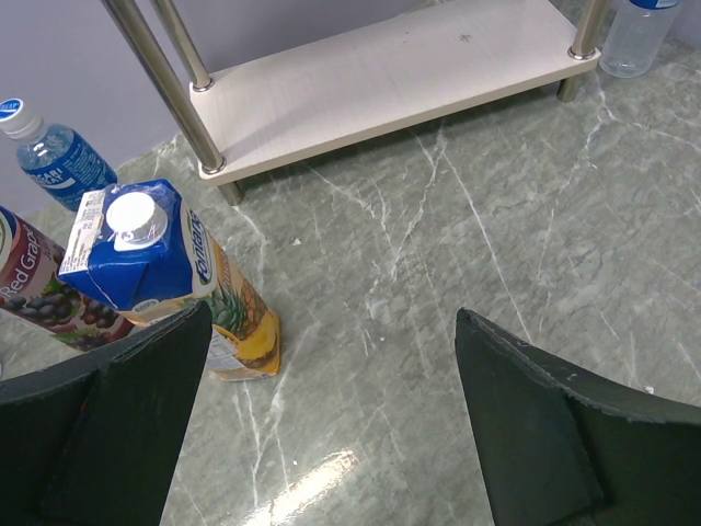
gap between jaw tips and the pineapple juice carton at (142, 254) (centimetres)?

Around 15.5 centimetres to the pineapple juice carton at (142, 254).

